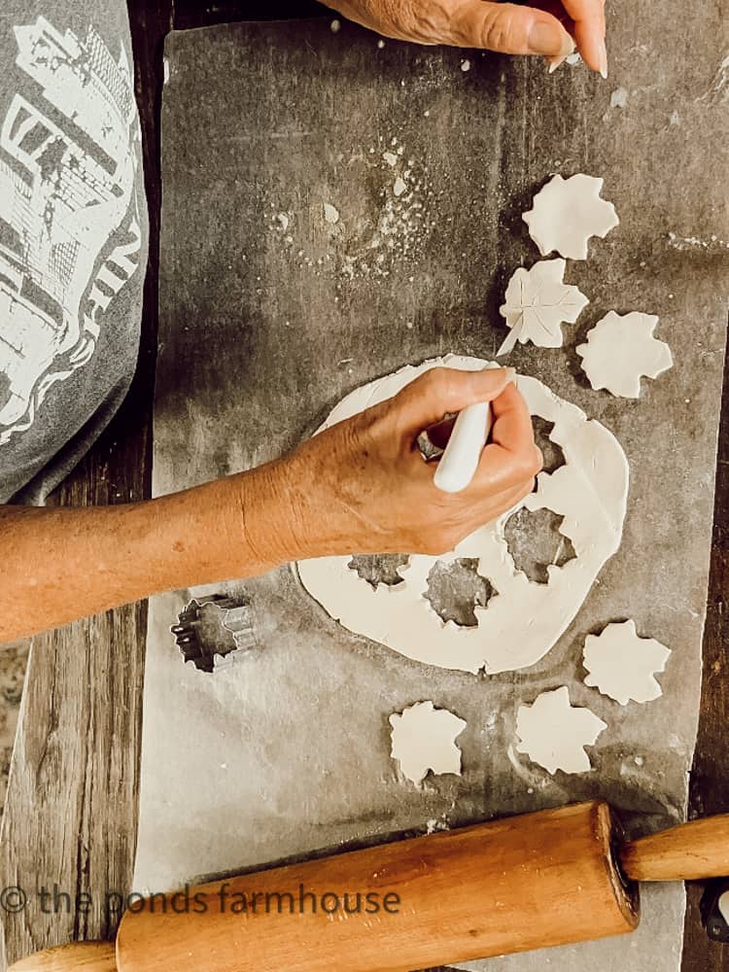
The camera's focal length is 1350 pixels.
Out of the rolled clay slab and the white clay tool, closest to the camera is the white clay tool.
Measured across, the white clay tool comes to 1.2 cm.
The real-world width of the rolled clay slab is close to 14.1 cm.
